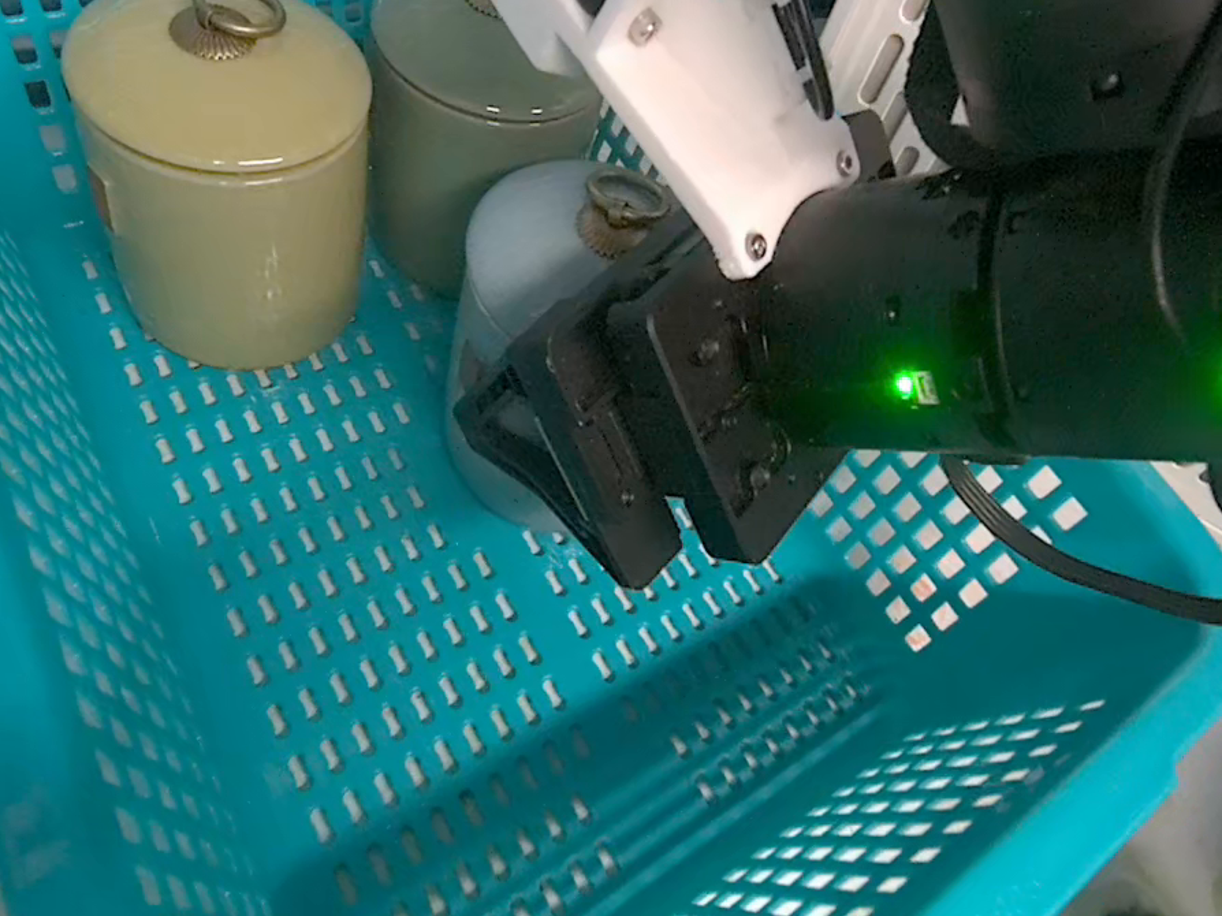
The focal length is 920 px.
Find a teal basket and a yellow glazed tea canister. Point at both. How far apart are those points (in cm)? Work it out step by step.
Teal basket: at (606, 859), depth: about 26.1 cm
Yellow glazed tea canister: at (213, 78), depth: about 24.7 cm
Offset in the image plane: about 22.9 cm
Depth offset = 26.1 - 24.7 = 1.4 cm
Total distance = sqrt(offset in the image plane^2 + depth offset^2) = sqrt(22.9^2 + 1.4^2) = 22.9 cm
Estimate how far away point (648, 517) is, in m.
0.187
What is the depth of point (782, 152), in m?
0.182
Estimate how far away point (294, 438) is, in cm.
30.4
